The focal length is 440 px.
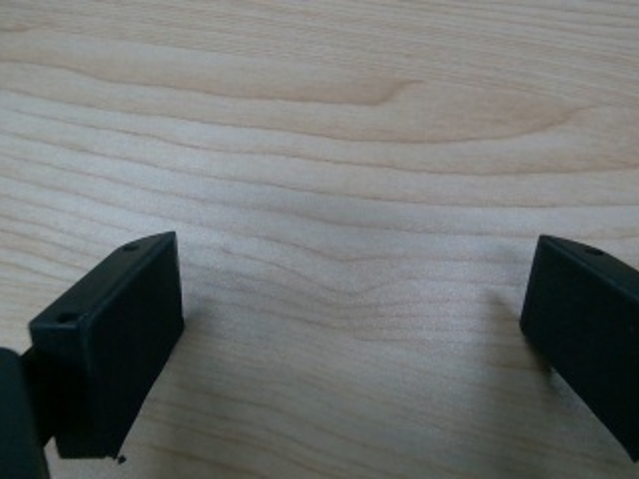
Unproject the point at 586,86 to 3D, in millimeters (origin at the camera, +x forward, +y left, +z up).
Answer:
(140, -85, 49)

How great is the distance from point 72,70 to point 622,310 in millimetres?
163

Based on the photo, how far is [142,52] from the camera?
0.476ft

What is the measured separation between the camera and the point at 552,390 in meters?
0.100

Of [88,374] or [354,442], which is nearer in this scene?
[88,374]

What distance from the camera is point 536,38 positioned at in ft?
0.490

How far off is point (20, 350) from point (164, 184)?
0.054m

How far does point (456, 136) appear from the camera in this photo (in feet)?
0.428

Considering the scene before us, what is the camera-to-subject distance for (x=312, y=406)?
9.8 cm

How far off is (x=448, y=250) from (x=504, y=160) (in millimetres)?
35

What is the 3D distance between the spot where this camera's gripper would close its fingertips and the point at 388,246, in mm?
13

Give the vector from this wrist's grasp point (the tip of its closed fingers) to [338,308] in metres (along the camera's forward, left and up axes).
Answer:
(-0.005, 0.001, -0.011)

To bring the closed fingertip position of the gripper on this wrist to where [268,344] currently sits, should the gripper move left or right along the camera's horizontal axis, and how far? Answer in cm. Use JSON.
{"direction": "left", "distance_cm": 1.8}

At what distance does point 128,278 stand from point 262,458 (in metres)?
0.051

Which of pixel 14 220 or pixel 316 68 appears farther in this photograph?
pixel 316 68

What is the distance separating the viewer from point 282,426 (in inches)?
3.80

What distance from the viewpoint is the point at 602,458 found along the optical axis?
9.5 cm

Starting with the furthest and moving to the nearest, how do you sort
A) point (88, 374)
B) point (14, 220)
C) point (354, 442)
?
point (14, 220)
point (354, 442)
point (88, 374)

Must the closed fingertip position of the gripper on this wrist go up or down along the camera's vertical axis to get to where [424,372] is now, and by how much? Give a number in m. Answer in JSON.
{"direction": "down", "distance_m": 0.025}

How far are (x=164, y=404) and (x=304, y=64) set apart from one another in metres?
0.110

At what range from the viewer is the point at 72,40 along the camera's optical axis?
0.485 feet

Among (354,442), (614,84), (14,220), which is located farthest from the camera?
(614,84)

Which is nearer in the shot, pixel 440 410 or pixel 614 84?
pixel 440 410

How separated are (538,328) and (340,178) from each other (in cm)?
6.2

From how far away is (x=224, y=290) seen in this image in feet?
0.360

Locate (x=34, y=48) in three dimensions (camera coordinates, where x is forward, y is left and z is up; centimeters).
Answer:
(14.6, 9.8, 6.6)

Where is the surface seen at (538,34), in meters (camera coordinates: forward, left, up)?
(0.150, -0.075, 0.071)
